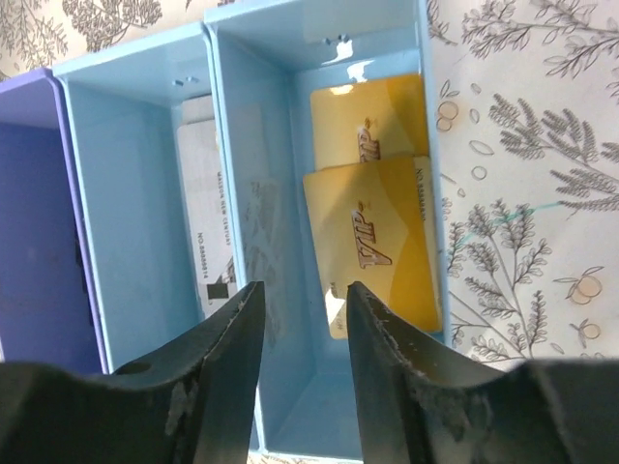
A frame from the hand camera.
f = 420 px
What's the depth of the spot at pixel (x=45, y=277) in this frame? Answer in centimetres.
23.5 cm
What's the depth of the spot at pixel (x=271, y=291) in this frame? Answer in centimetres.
17.7 cm
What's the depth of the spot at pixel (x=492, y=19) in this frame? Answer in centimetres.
18.5 cm
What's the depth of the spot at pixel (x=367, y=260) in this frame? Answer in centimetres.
19.5 cm
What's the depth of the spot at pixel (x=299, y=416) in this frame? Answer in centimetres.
18.1 cm
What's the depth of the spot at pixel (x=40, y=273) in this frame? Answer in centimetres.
23.2 cm
